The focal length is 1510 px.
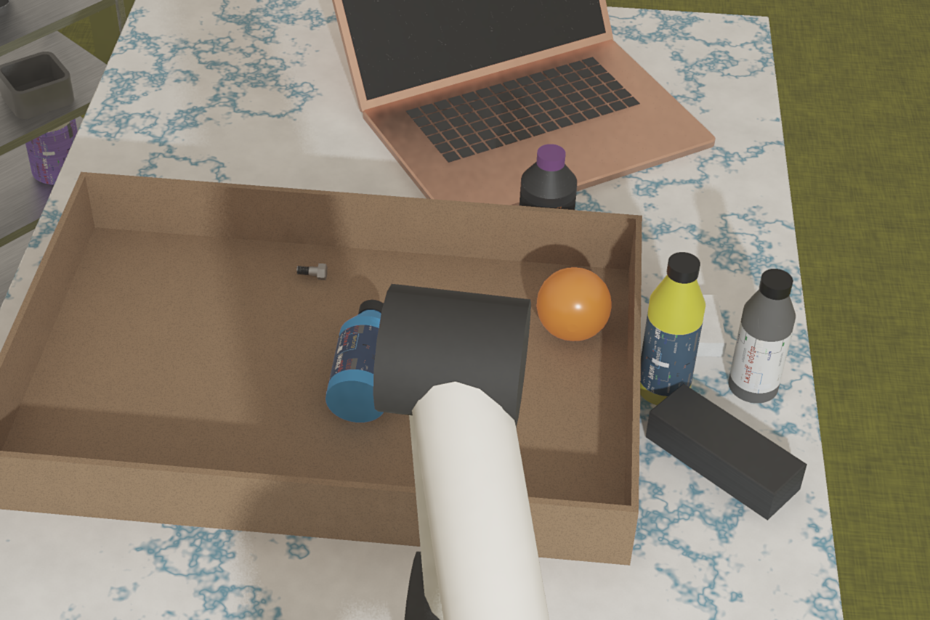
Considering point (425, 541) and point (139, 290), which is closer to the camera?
point (425, 541)

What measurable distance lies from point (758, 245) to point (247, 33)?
28.59 inches

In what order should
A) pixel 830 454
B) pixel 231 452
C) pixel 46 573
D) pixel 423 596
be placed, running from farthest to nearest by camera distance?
1. pixel 830 454
2. pixel 231 452
3. pixel 46 573
4. pixel 423 596

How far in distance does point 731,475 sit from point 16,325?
2.266 feet

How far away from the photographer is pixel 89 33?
3.17m

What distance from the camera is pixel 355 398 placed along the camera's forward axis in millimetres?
1442

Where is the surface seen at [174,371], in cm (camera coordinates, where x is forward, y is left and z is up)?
(150.9, 28.9, -6.1)

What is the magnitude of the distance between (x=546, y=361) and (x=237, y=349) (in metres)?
0.31

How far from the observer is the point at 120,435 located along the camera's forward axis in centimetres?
144.5

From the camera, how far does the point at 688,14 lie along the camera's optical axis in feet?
6.60

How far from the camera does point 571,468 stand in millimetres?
1430

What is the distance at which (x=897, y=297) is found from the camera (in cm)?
263.3

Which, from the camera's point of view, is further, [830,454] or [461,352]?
[830,454]

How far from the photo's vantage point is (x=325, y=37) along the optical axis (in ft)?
6.41

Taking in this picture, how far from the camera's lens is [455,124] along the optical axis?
180.1 centimetres

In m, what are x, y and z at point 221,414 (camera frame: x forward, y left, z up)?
(1.469, 0.236, -0.101)

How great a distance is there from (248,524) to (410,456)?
0.558 ft

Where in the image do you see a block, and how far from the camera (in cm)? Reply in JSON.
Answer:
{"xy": [726, 451], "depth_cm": 140.2}
